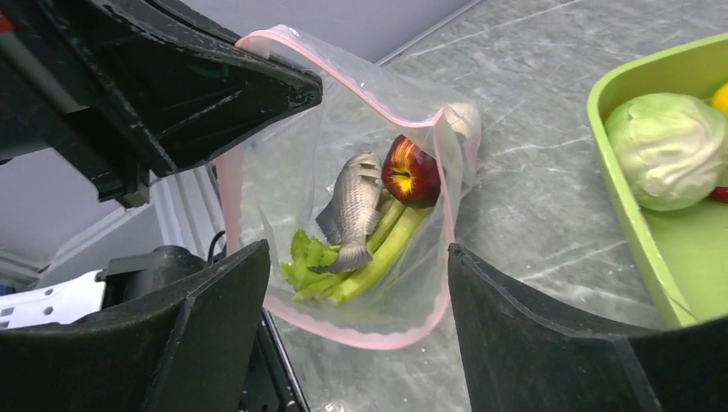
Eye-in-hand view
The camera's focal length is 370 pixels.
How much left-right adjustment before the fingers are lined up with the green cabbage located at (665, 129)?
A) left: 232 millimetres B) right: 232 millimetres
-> B
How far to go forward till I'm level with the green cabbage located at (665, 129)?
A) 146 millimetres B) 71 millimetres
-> A
